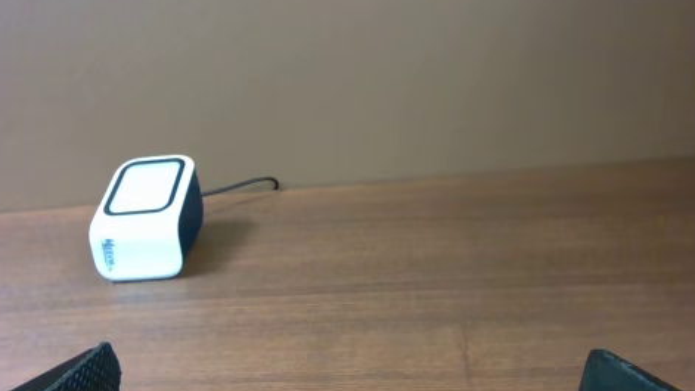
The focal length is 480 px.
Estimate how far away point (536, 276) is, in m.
0.42
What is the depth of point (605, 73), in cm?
57.0
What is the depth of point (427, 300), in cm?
40.8
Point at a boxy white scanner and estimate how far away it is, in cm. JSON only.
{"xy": [149, 214], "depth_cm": 46.6}
